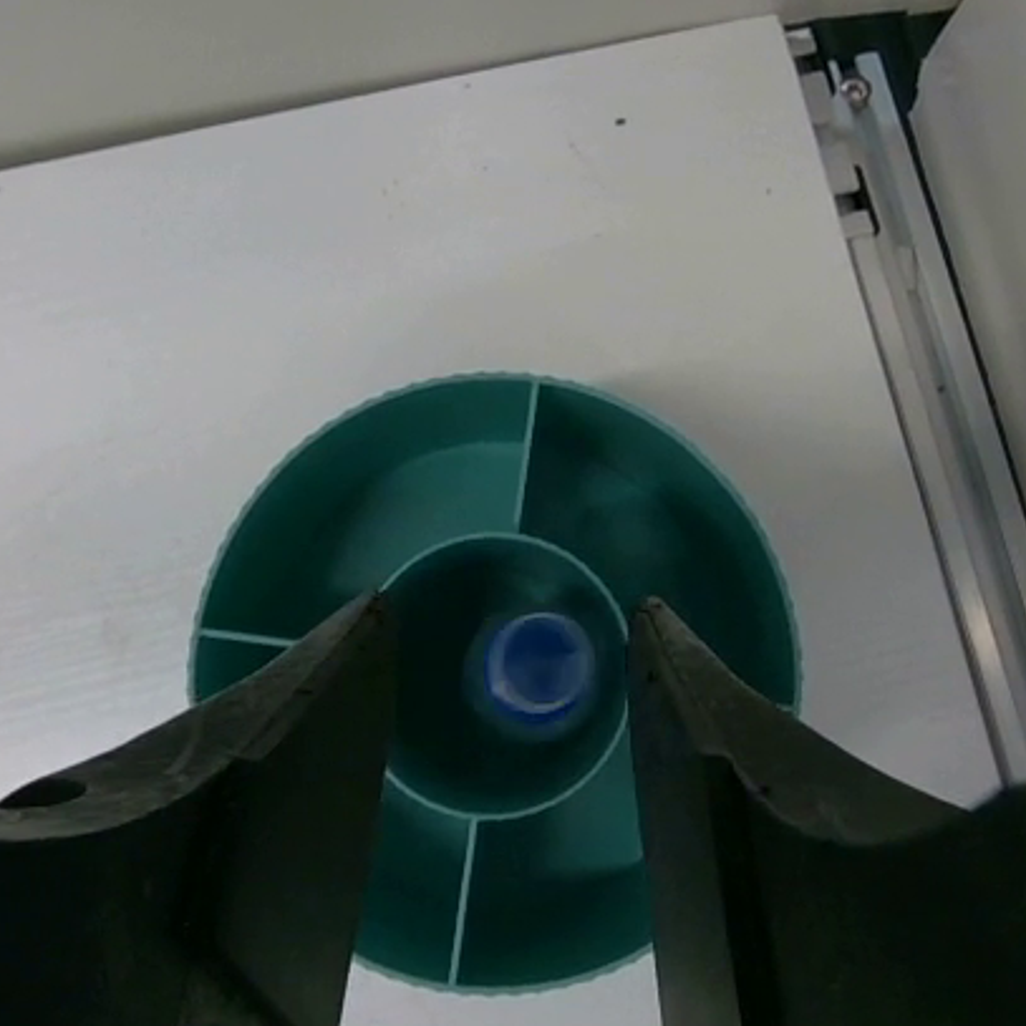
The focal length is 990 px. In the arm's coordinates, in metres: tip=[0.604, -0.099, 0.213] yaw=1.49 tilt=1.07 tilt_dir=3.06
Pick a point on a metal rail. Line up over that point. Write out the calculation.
Metal rail: at (966, 424)
Where the gripper would land: (519, 639)
Error right in the image ≈ 0.175 m
Error up in the image ≈ 0.095 m
Image right, in the arm's axes = (cos(yaw), sin(yaw)) = (cos(1.49), sin(1.49)) = (0.081, 0.997)
Image up, in the arm's axes = (-sin(yaw), cos(yaw)) = (-0.997, 0.081)
Move = error right × image right + error up × image up = 0.175 × (0.081, 0.997) + 0.095 × (-0.997, 0.081) = (-0.081, 0.182) m
Goal = tip + move = (0.604, -0.099) + (-0.081, 0.182) = (0.523, 0.083) m
Length of the move = √((-0.081)² + 0.182²) = 0.199 m
Lined up to begin with (within 0.02 m)? 0.199 ≥ 0.02, so no
